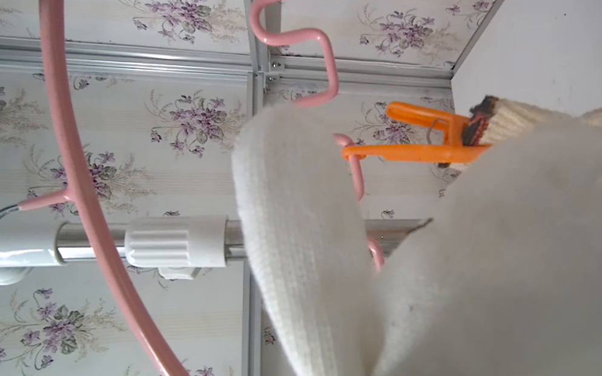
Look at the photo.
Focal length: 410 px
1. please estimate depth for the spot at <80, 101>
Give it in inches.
31.7
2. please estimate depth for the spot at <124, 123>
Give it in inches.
31.5
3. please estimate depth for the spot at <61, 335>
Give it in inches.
27.4
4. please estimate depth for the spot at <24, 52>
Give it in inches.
31.3
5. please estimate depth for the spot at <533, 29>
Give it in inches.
20.2
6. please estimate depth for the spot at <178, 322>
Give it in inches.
27.9
